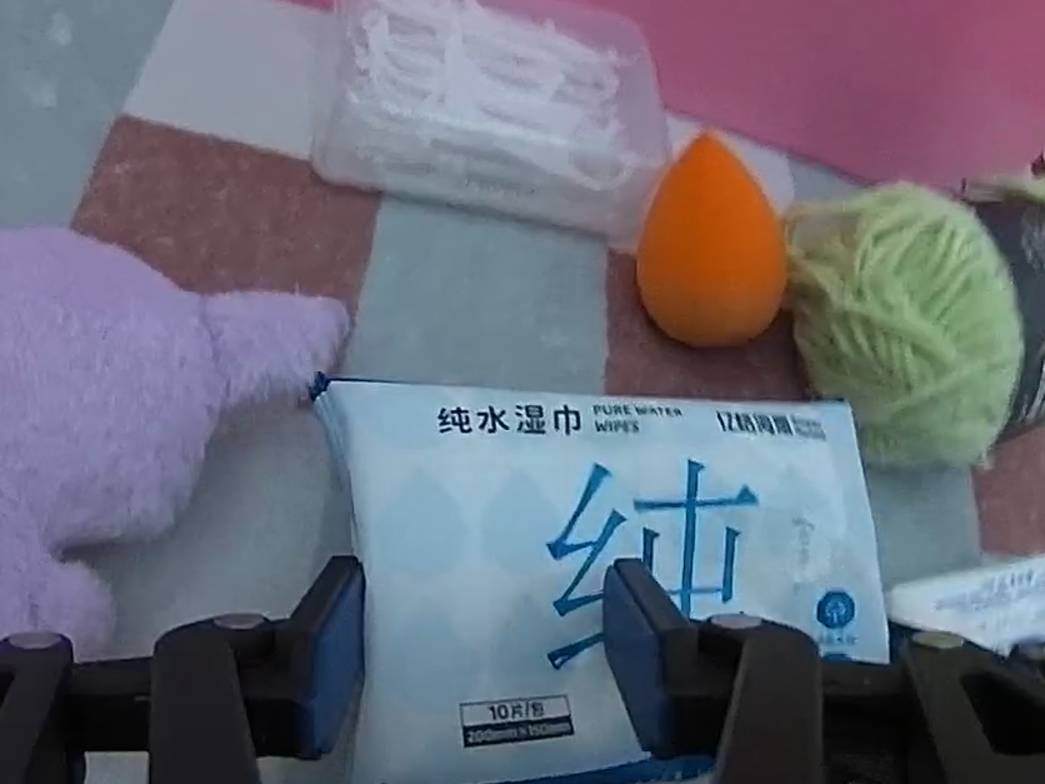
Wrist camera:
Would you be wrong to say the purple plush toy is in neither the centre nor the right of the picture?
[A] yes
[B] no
[B]
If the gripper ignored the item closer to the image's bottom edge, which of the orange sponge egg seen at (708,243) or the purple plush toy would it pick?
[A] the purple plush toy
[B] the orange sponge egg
[B]
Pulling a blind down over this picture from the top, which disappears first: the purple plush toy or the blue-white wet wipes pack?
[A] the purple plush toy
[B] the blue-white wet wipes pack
[A]
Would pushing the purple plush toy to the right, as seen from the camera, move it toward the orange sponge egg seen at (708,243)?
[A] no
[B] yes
[B]
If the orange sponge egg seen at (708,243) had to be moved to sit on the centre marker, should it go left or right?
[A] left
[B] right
[A]
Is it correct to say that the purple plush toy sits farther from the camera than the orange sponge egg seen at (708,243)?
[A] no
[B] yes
[A]
